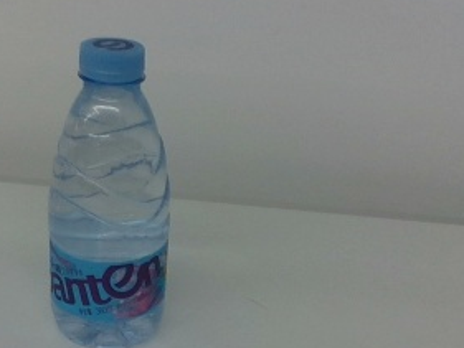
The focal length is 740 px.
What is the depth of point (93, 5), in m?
0.57
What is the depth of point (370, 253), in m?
0.54
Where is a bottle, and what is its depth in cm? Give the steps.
Position in the image: (108, 197)
Edge pixels: (50, 193), (169, 193)
Size in pixels = 169 - 50 = 119 px
Actual size ≈ 6.0 cm
Distance from the camera = focal length · actual size / size in pixels = 740 · 6.0 / 119 = 37.3 cm
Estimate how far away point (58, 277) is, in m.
0.39
